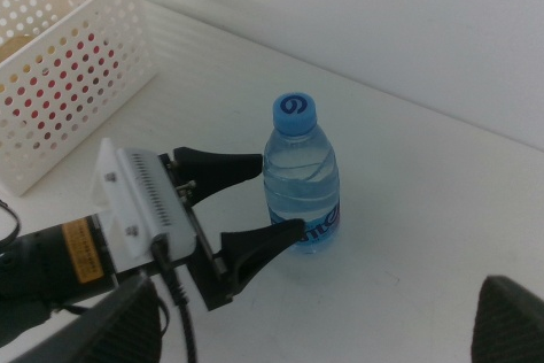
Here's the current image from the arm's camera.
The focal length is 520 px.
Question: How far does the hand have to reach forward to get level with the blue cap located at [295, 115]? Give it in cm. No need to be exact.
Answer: 26 centimetres.

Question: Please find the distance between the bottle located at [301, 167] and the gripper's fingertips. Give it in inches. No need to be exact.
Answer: 11 inches.

